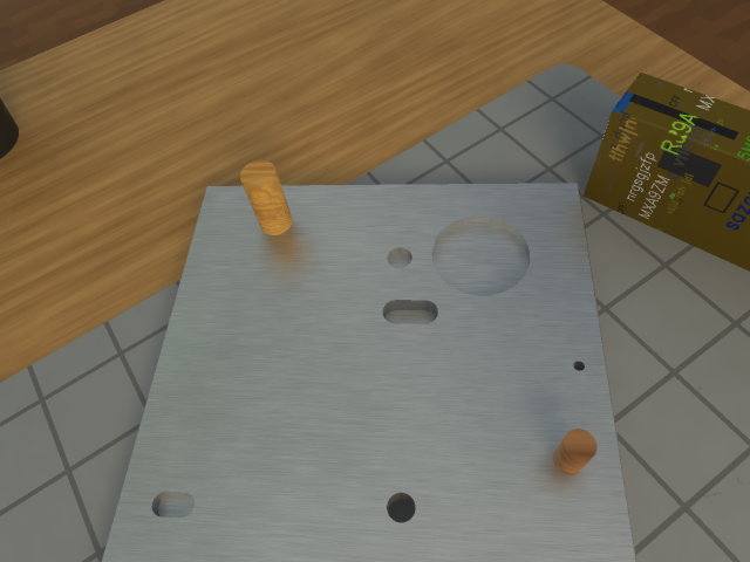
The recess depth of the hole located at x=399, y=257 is 6 mm.
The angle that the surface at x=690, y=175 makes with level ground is 90 deg.
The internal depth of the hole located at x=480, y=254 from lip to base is 6 mm.
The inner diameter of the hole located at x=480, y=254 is 50 mm.
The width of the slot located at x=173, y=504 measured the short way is 10 mm.
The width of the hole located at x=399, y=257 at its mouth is 13 mm.
